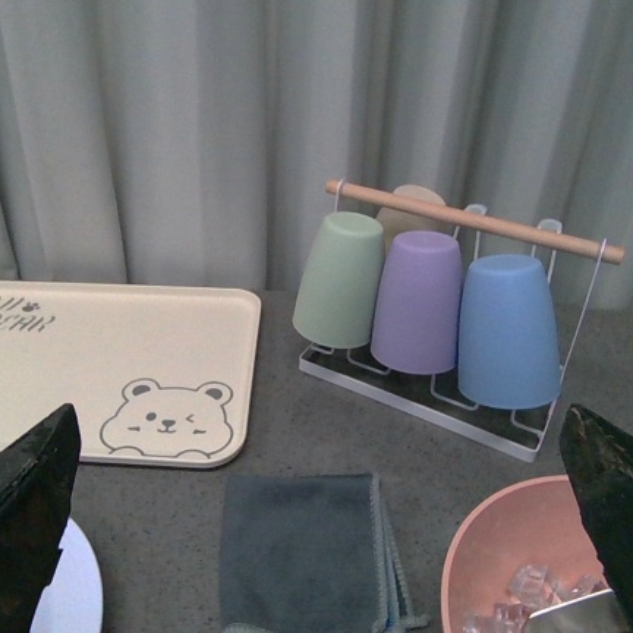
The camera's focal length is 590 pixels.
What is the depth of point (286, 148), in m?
0.665
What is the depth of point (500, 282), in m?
0.435
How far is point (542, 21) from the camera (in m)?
0.577
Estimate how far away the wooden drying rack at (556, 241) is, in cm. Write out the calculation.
True size ≈ 26.1 cm
Opposite edges: (326, 186), (624, 257)
Size in pixels = sqrt((624 - 326)^2 + (257 - 186)^2) = 306 px
Depth = focal length * true size / size in pixels = 590 * 26.1 / 306 = 50.3 cm
